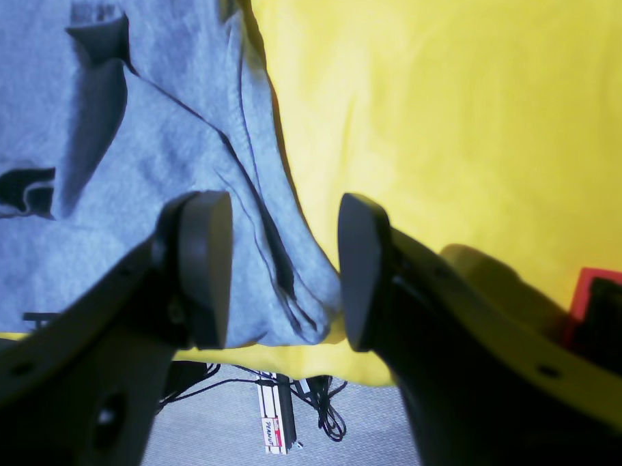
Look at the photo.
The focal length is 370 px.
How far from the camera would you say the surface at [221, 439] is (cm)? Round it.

107 cm.

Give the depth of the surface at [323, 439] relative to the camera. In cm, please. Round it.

100 cm.

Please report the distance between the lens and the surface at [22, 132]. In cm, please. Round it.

27 cm.

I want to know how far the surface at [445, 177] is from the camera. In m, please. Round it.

0.21 m.

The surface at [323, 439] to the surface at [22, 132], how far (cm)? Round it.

99 cm.

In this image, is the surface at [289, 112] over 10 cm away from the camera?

Yes.

